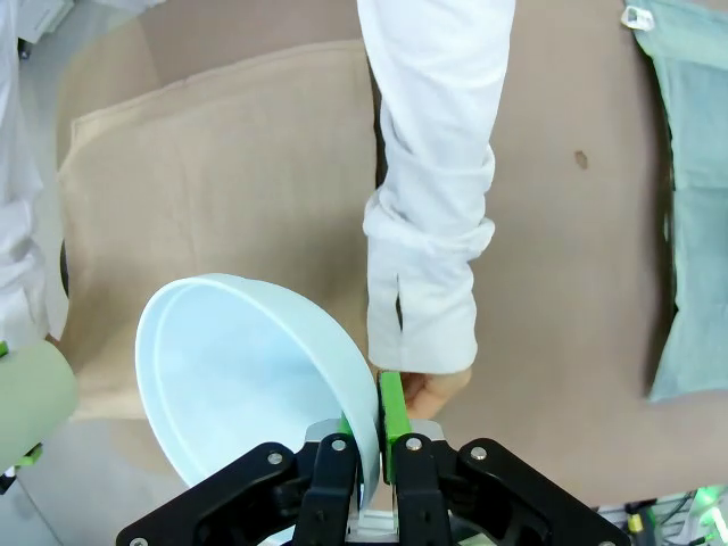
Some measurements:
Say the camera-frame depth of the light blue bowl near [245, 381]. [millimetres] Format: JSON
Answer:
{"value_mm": 175}
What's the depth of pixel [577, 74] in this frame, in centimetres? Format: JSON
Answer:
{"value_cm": 28.0}
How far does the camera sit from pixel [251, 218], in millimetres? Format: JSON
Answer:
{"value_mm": 370}
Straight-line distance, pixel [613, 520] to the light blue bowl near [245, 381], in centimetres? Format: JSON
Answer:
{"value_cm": 65.8}
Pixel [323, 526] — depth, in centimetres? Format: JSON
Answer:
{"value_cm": 7.7}
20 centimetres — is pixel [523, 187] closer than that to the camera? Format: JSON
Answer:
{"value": false}
